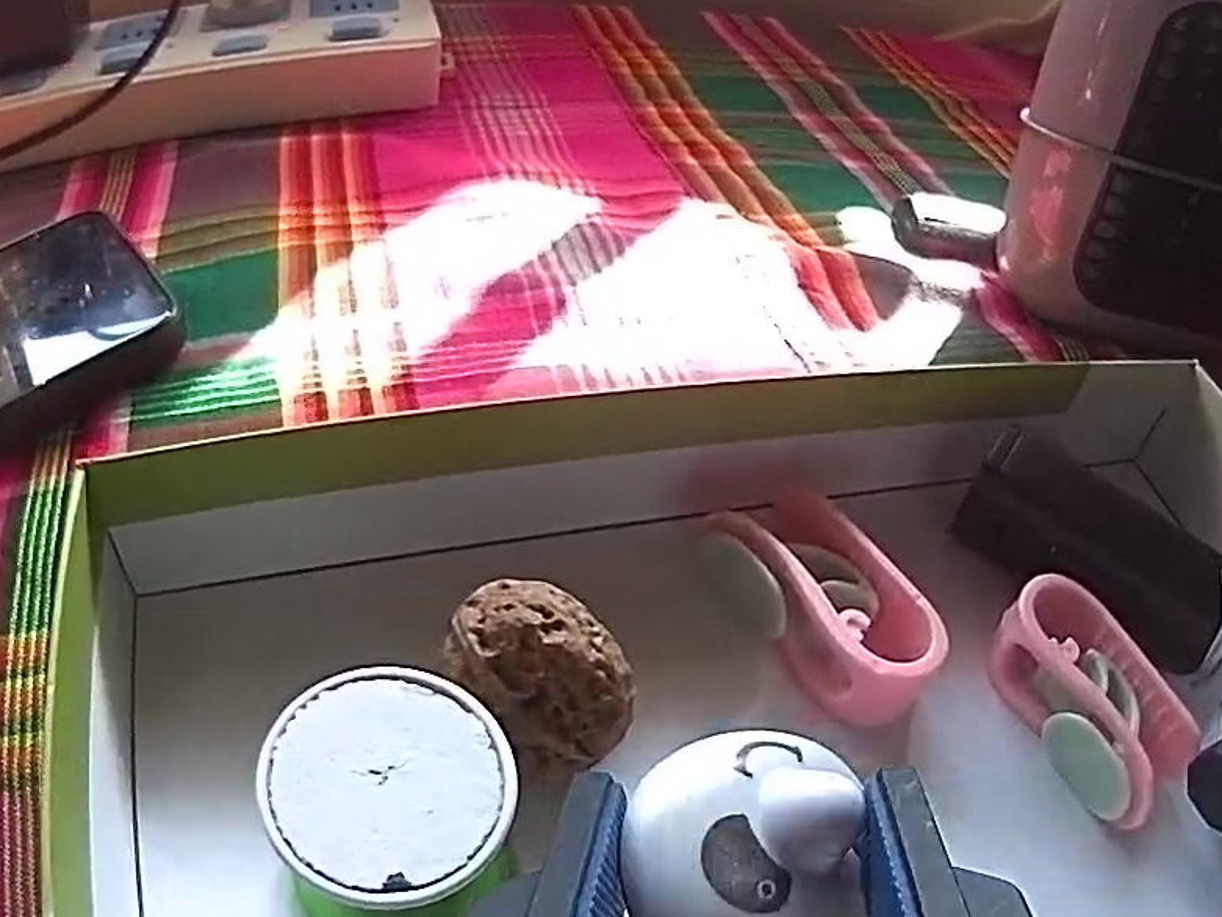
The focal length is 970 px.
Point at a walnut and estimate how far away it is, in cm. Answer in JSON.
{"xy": [539, 673], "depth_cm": 13.6}
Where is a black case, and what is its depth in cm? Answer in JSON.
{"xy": [1117, 571], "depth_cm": 18.1}
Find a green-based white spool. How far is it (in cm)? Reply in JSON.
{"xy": [390, 814], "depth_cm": 11.0}
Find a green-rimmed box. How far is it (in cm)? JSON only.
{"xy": [69, 744], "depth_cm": 10.6}
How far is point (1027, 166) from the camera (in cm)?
25.1
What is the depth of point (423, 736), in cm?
11.8
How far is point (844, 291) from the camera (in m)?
0.266
